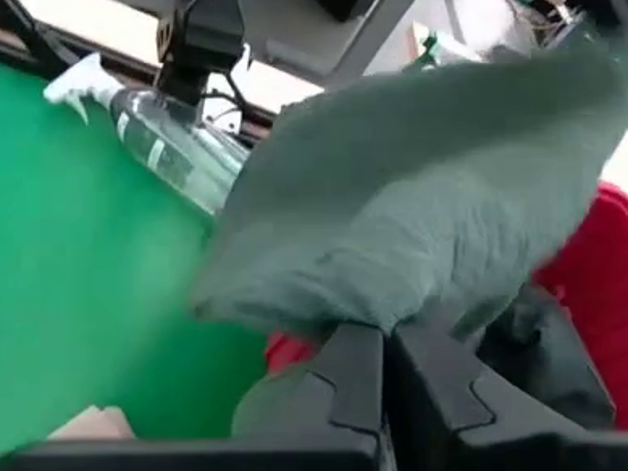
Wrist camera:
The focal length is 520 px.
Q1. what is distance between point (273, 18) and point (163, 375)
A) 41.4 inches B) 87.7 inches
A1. B)

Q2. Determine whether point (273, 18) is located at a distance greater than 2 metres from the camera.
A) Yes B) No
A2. A)

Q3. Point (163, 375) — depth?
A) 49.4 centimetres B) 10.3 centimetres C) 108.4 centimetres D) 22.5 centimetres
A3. A)

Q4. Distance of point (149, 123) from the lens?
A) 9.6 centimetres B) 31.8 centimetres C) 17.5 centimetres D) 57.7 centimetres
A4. D)

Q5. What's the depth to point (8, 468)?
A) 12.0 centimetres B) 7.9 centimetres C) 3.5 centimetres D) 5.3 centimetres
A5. C)

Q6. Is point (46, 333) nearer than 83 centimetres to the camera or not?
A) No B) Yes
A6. B)

